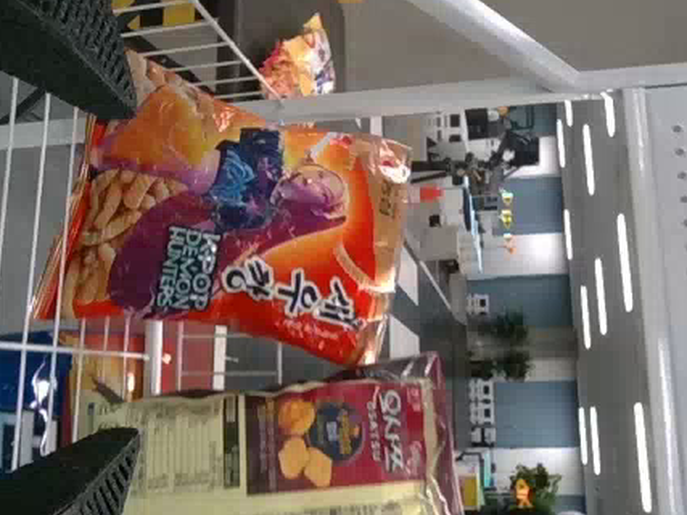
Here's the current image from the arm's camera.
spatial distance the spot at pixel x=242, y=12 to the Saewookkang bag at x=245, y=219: 87.0 centimetres
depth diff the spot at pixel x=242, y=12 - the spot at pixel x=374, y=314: 72.5 centimetres
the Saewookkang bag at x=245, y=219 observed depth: 39.3 centimetres
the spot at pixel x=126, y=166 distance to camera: 38.6 centimetres
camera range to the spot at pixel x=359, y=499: 37.5 centimetres
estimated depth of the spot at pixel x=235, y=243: 38.8 centimetres
